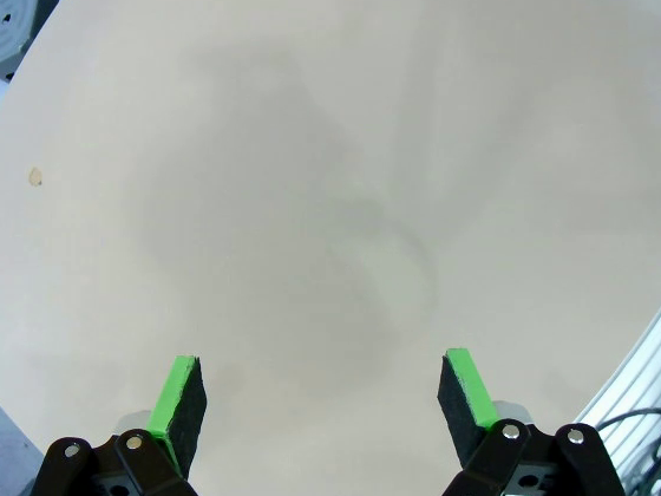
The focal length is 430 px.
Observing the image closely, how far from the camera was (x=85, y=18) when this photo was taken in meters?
0.303

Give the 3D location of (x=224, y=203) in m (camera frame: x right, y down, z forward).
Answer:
(-0.077, -0.032, 0.305)

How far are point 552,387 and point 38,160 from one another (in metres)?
0.479

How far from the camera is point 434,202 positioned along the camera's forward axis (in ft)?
0.949

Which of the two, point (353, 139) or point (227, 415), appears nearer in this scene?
point (353, 139)

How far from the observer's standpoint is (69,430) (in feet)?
1.127

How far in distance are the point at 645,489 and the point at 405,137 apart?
21.57 inches

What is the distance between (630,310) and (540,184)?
129 mm

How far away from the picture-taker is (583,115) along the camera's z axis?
27.1cm

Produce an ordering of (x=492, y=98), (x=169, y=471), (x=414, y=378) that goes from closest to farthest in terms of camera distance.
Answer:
(x=169, y=471), (x=492, y=98), (x=414, y=378)

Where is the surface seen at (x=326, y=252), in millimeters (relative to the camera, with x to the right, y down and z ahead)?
(-3, 3, 300)

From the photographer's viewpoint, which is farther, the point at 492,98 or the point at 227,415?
the point at 227,415

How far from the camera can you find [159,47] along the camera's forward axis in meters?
0.299

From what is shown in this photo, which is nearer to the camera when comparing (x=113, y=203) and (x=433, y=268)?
(x=433, y=268)

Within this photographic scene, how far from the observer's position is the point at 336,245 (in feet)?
0.981

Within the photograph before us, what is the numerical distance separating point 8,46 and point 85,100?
2.924 ft

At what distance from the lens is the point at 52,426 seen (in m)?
0.346

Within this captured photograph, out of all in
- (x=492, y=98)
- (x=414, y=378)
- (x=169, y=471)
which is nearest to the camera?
(x=169, y=471)

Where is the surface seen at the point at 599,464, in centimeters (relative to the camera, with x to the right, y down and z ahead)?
(6.2, 5.0, 7.6)

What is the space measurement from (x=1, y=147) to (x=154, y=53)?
19.1 centimetres

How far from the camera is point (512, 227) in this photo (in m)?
0.285

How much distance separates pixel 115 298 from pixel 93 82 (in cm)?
18.5

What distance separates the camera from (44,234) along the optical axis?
1.068ft
